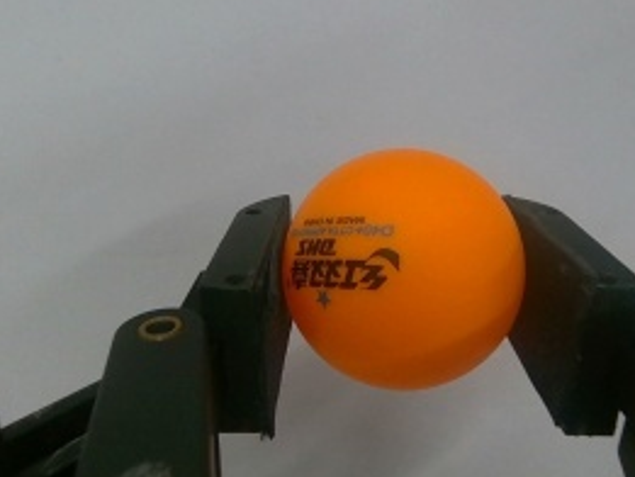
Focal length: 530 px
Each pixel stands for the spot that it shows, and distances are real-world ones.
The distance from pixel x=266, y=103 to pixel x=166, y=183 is 4.3cm.
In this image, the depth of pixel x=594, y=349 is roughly 7.3cm.
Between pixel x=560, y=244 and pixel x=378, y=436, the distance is 7.4cm.
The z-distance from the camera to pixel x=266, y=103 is 17.5cm.
